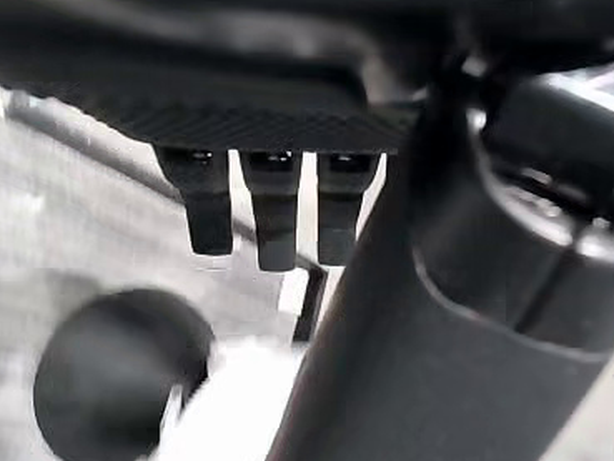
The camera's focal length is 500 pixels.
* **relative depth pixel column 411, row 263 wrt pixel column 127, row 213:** -24.8 inches
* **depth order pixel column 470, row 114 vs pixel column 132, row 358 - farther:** pixel column 132, row 358
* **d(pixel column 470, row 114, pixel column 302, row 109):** 0.9 inches
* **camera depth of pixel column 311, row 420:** 3.7 inches
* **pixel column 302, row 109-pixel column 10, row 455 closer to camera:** pixel column 302, row 109
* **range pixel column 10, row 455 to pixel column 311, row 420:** 25.1 inches
